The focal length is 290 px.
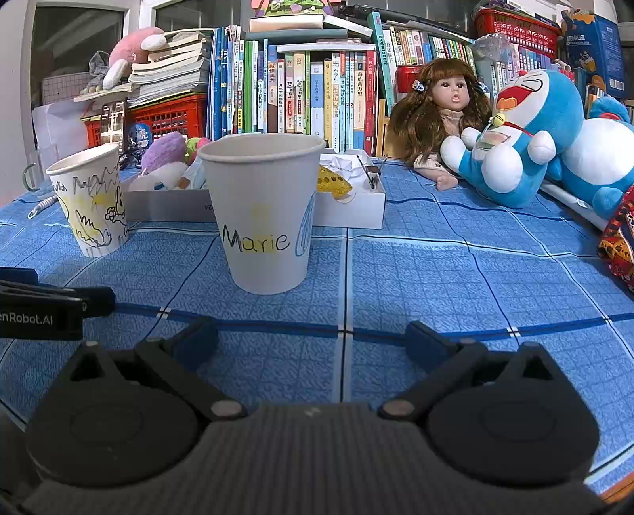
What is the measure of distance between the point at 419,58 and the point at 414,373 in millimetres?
630

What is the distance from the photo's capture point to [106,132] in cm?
51.9

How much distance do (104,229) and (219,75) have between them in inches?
18.35

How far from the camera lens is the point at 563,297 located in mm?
173

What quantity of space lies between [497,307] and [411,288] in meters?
0.063

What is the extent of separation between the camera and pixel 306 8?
1.641 ft

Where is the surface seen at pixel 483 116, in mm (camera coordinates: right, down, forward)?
(300, -241, 419)

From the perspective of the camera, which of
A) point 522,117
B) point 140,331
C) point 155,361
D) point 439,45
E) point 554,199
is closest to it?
point 155,361

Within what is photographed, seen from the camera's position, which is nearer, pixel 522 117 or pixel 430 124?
pixel 522 117

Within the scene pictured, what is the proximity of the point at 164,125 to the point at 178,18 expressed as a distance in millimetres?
523

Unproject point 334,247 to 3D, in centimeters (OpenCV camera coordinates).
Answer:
(1.6, -0.4, 23.4)

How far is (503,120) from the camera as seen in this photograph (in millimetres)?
315

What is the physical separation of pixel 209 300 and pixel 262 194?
0.252 ft

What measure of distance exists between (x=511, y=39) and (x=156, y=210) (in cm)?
76.6

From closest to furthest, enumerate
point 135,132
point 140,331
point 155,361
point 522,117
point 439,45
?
point 155,361 → point 140,331 → point 522,117 → point 439,45 → point 135,132

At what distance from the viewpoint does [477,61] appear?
0.475 m

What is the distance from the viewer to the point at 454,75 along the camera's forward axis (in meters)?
0.388

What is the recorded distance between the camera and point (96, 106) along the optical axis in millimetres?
526

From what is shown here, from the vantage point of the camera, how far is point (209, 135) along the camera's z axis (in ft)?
1.915

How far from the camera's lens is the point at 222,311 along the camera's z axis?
0.166m

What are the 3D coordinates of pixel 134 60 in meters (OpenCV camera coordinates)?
(-0.419, -0.448, 0.482)

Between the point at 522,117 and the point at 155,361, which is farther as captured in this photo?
the point at 522,117

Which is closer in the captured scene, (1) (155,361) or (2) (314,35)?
(1) (155,361)
